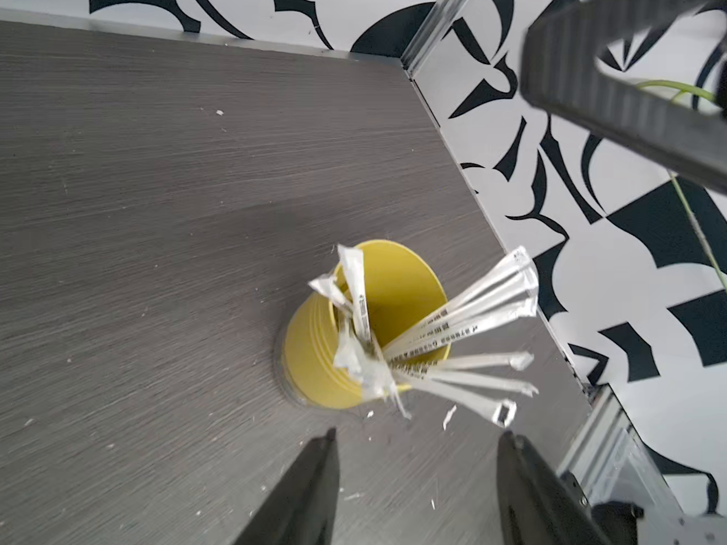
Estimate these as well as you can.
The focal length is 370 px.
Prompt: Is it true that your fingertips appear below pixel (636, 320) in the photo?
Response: Yes

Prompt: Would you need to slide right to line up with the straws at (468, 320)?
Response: Yes

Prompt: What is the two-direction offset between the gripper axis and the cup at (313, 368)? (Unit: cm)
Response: 8.0 left / 12.7 down

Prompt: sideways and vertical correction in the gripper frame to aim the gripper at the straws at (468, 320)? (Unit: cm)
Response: 4.7 right / 10.1 down

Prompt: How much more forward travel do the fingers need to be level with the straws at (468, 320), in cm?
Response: 18.7

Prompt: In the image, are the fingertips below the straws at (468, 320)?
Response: Yes

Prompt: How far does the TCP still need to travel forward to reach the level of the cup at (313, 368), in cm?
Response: 16.4

